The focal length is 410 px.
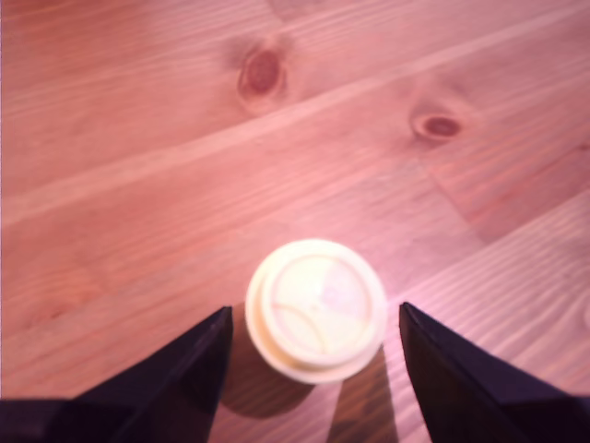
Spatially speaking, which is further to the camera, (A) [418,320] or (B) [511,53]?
(B) [511,53]

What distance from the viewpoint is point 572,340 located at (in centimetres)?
15.2

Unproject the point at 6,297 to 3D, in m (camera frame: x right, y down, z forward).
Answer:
(-0.095, 0.024, 0.137)

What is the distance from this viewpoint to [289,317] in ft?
0.338

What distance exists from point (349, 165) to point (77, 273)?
0.360ft

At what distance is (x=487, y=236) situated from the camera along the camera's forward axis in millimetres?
166

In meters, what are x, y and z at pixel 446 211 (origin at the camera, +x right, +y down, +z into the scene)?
(0.060, -0.005, 0.169)

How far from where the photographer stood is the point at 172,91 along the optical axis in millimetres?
180

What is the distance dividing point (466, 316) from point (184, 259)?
103mm

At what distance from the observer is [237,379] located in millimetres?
134

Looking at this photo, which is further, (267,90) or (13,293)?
(267,90)

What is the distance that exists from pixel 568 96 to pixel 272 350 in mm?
197

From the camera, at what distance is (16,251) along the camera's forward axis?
14.4 centimetres

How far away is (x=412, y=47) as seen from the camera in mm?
208

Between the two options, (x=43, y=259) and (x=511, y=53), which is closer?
(x=43, y=259)

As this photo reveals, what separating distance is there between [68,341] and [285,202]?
0.087 m

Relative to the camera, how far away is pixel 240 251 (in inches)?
6.00

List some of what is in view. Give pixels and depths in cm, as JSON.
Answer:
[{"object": "off-white coffee capsule", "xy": [315, 309], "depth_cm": 10.4}, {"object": "reddish-brown wooden table", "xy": [139, 138], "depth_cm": 16.8}]
